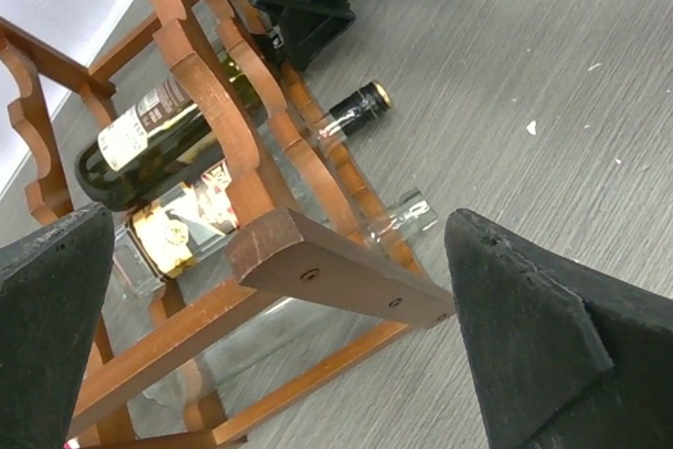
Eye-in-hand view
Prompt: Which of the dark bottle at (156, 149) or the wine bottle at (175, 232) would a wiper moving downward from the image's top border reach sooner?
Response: The dark bottle

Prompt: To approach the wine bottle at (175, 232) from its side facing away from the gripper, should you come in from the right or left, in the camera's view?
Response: Left

